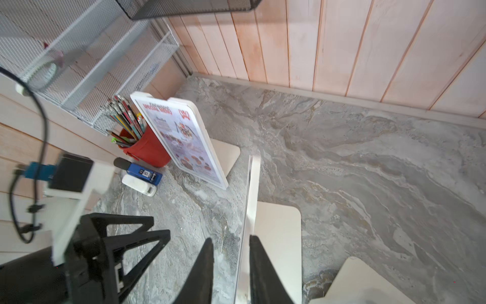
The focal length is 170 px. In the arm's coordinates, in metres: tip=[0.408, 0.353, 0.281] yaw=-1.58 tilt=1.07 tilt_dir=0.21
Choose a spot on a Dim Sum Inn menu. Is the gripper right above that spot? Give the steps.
Dim Sum Inn menu: at (173, 117)
Where the gripper would land: (289, 260)
Offset right in the image: about -0.146 m
Offset up in the image: about 0.192 m
Image right, in the arm's axes = (cos(yaw), sin(yaw)) = (cos(-1.58), sin(-1.58)) = (-0.009, -1.000)
Image up, in the arm's axes = (-sin(yaw), cos(yaw)) = (1.000, -0.009)
Move = offset right * image right + offset up * image up = -0.146 * (-0.009, -1.000) + 0.192 * (1.000, -0.009) = (0.193, 0.144) m
Target = tip + move = (0.408, 0.353) + (0.193, 0.144) = (0.601, 0.497) m
Length of the move = sqrt(0.193^2 + 0.144^2) = 0.241 m
Lined up (within 0.02 m)? 0.241 >= 0.02, so no
